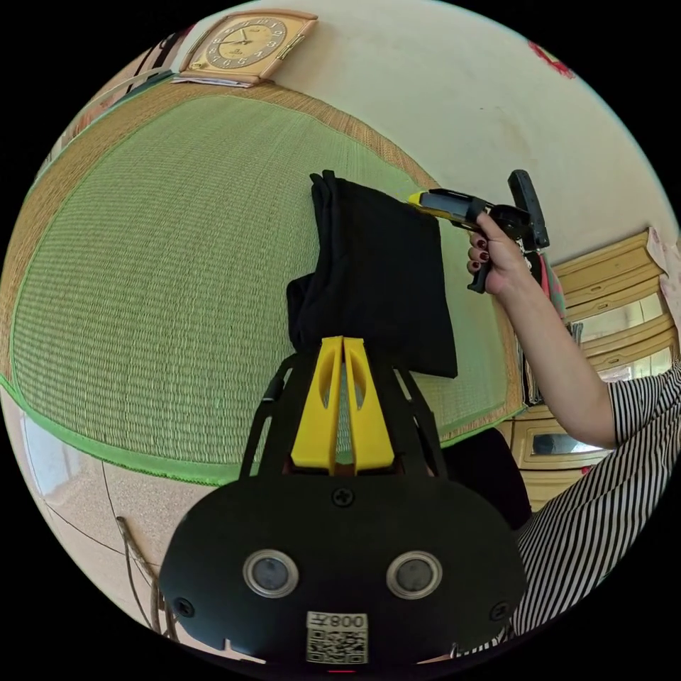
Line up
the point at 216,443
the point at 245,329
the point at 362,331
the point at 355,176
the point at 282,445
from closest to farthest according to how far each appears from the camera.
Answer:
the point at 282,445
the point at 216,443
the point at 245,329
the point at 362,331
the point at 355,176

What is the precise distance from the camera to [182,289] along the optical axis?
14.4cm

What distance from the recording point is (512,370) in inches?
28.24

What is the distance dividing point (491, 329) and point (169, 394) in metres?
0.83

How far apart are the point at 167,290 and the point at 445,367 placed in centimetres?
40.2

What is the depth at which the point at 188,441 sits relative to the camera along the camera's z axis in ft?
0.40

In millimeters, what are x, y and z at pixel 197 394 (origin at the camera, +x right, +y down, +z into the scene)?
(-119, 38, 136)

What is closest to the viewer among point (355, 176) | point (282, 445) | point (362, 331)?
point (282, 445)

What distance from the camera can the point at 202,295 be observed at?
0.506ft

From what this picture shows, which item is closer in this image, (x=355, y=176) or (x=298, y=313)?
(x=298, y=313)

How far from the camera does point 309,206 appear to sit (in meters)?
0.25

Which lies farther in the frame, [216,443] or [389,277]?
[389,277]

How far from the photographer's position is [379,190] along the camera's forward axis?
36.4 cm

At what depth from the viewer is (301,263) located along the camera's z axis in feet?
0.73

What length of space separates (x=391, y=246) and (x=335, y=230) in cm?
13.2

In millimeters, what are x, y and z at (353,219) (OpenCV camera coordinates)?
(17, -197, 271)

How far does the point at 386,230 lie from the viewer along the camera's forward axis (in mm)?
307

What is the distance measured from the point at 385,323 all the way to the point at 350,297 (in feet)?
0.20

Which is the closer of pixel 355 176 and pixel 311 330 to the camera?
pixel 311 330

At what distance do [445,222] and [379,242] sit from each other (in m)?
0.49

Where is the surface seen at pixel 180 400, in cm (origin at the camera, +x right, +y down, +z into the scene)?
(-13.1, 4.3, 12.7)

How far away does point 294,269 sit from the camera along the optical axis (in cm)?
21.4

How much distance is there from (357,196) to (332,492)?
379 mm
